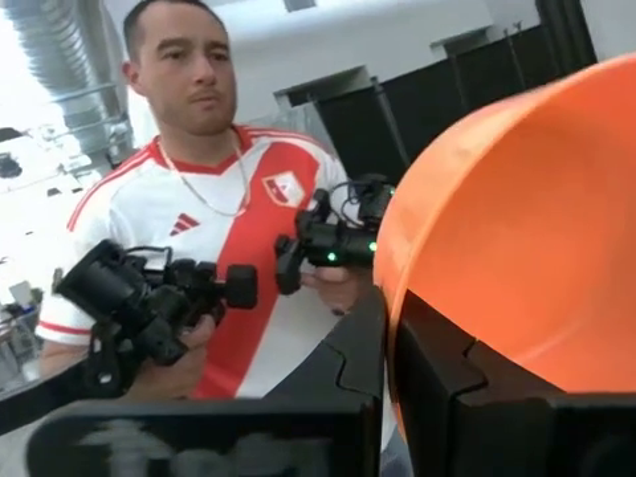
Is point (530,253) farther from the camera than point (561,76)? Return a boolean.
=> false
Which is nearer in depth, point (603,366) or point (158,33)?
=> point (603,366)
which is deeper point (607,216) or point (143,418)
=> point (607,216)
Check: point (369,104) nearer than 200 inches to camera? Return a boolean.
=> true
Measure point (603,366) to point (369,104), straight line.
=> 105.8 inches
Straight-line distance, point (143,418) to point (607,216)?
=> 6.1 inches
